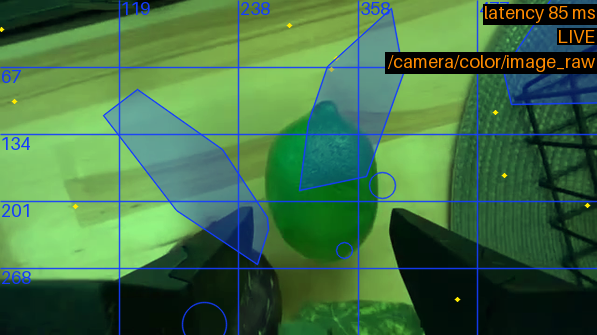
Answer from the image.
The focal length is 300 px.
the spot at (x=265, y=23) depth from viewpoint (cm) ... 15.4
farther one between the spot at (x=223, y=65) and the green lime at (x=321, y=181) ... spot at (x=223, y=65)
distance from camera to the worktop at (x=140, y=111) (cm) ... 15.2
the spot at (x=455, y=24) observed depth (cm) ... 16.2
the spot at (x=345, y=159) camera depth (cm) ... 11.9
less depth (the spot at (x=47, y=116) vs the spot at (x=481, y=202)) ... spot at (x=47, y=116)
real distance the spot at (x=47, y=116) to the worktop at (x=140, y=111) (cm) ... 4.4
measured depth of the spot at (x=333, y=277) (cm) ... 16.8
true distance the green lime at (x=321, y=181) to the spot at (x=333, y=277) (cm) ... 7.6
